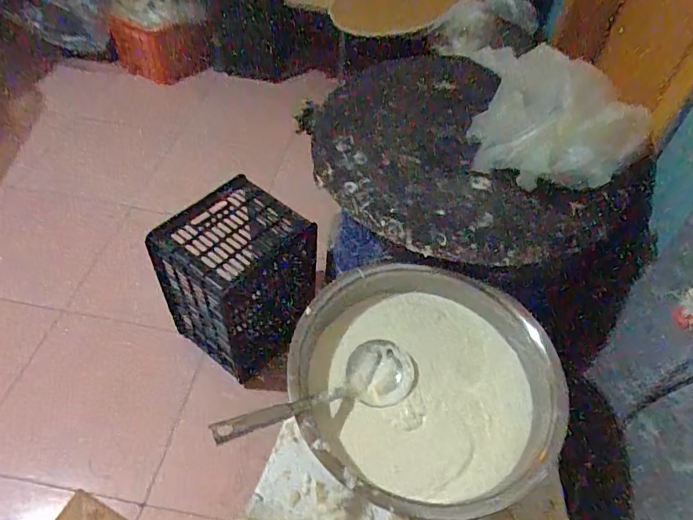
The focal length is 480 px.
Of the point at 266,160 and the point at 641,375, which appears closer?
the point at 641,375

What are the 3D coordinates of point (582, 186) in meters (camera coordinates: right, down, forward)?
(0.384, -0.119, 0.776)

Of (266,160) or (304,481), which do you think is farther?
(266,160)

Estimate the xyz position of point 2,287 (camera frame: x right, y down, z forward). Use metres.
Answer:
(-0.997, 0.078, 1.386)

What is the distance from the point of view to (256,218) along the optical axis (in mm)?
1184

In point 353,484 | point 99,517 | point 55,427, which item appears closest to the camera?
point 353,484

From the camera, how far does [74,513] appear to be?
1.172 meters

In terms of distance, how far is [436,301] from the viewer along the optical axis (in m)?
0.847

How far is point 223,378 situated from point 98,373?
371 mm

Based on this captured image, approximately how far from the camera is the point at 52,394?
1376mm

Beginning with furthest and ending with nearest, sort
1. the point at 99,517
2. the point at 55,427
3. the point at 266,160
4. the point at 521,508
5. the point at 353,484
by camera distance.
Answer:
the point at 55,427 > the point at 99,517 > the point at 266,160 > the point at 521,508 > the point at 353,484

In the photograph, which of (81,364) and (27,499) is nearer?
(27,499)

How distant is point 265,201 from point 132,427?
2.453 feet

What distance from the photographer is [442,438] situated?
2.371ft

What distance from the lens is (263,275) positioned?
1.214 m

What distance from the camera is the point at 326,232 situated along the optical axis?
1329 mm

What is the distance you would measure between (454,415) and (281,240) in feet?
2.157

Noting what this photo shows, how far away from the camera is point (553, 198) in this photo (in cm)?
77.9

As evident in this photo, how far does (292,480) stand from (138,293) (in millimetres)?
883

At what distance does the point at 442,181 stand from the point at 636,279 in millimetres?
359

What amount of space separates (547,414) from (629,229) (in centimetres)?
33.6

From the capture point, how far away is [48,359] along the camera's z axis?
1.405 metres

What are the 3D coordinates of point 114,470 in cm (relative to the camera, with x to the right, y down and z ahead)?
(-61.5, 55.9, 126.9)
